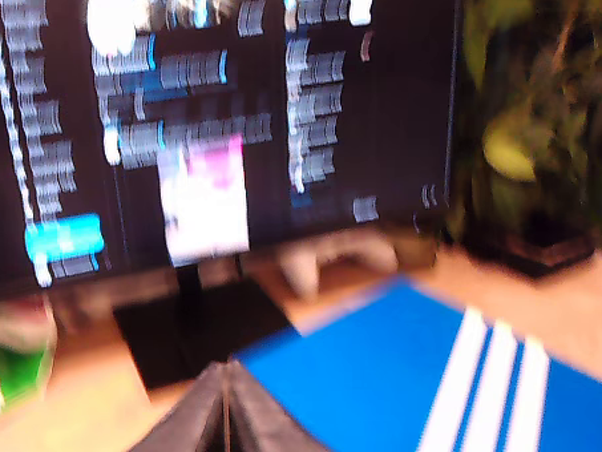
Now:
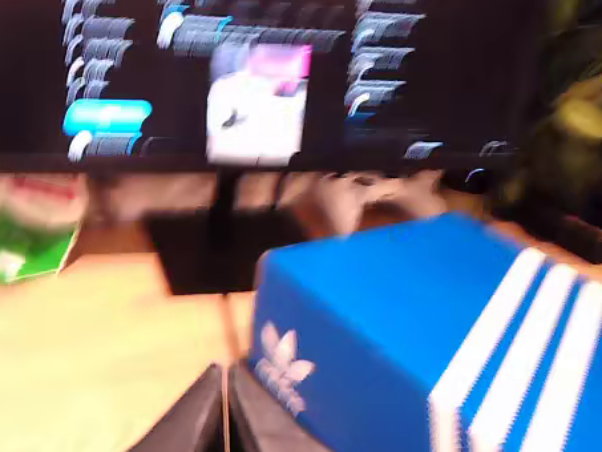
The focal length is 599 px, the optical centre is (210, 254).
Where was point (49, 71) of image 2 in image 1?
[4, 203]
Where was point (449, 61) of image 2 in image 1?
[377, 124]
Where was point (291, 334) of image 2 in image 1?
hidden
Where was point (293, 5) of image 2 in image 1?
[223, 99]
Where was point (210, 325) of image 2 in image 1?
hidden
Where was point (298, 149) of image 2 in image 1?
[253, 229]
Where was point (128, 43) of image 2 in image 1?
[75, 165]
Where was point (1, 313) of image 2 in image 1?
out of view
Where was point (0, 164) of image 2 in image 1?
out of view
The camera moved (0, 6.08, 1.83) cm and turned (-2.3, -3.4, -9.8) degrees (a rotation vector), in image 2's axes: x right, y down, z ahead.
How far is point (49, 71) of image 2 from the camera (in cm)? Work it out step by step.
Same point in image 1: (4, 203)
Lens distortion: small
Without the rotation = (4, 203) rotated by (2.3, 3.4, 9.8) degrees = (55, 149)
Disparity in y = 149 - 71 = 78 px
Pixels from centre = 149 - 254 = -105 px
Depth = (focal length * move down - pixels from centre * move ahead) / disparity = (599 * 6.08 - (-105) * 1.83) / 78 = (3641.92 - (-192.15)) / 78 = 3834.07 / 78 = 49.2 cm
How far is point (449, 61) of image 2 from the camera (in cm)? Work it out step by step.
Same point in image 1: (377, 124)
Lens distortion: small
Without the rotation = (377, 124) rotated by (2.3, 3.4, 9.8) degrees = (440, 130)
Disparity in y = 130 - 61 = 69 px
Pixels from centre = 130 - 254 = -124 px
Depth = (focal length * move down - pixels from centre * move ahead) / disparity = (599 * 6.08 - (-124) * 1.83) / 69 = (3641.92 - (-226.92)) / 69 = 3868.84 / 69 = 56.1 cm
